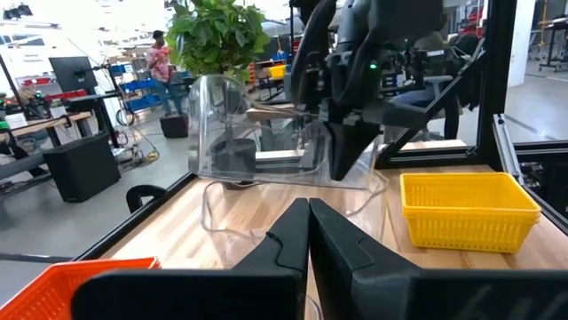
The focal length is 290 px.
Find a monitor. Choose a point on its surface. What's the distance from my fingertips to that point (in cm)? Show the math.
Where the fingertips would meet: pixel (312, 213), depth ≈ 11.0 cm
Monitor: pixel (72, 68), depth ≈ 394.5 cm
Forward = object depth - fingertip depth = 394.5 - 11.0 = 383.5 cm
Right of the fingertips ≈ -297.8 cm
Down from the fingertips ≈ -133.1 cm
Distance = √(forward² + right² + down²) = √(383.5² + (-297.8)² + (-133.1)²) = 503.5 cm
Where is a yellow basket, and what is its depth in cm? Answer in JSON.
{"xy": [470, 212], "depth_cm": 36.8}
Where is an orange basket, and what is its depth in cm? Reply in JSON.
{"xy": [40, 302], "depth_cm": 36.8}
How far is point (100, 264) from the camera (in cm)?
39.8
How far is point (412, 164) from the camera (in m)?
0.703
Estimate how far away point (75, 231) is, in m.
2.647
